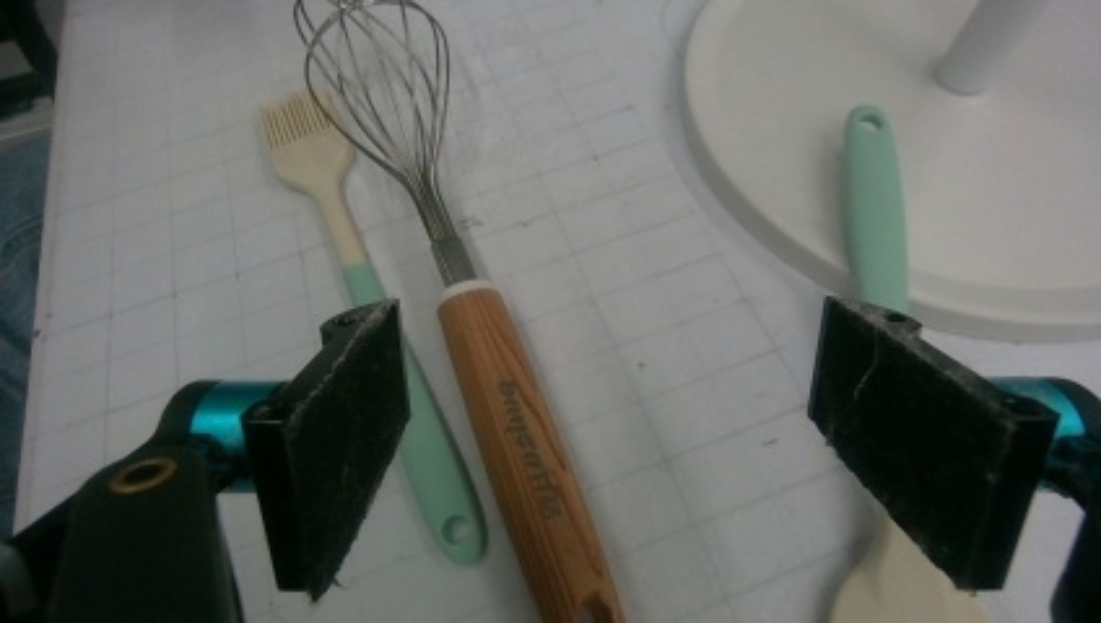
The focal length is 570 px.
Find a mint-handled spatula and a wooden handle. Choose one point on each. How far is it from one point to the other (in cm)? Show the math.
Mint-handled spatula: pixel (873, 219), depth ≈ 17.6 cm
Wooden handle: pixel (520, 429), depth ≈ 15.4 cm
Difference in the image plane ≈ 12.5 cm
Depth difference = 17.6 - 15.4 = 2.2 cm
Total distance = √(difference in the image plane² + depth difference²) = √(12.5² + 2.2²) = 12.7 cm
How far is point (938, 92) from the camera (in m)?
0.211
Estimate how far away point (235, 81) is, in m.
0.259
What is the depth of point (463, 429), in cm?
17.6
